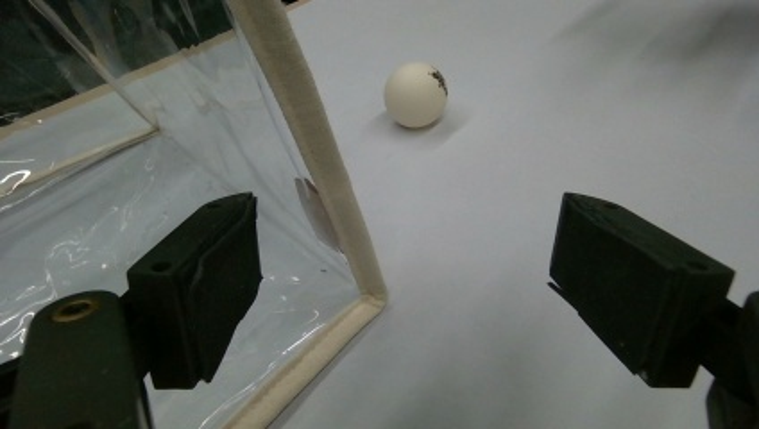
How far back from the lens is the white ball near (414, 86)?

22.7 centimetres.

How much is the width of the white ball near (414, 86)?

3.7 centimetres.

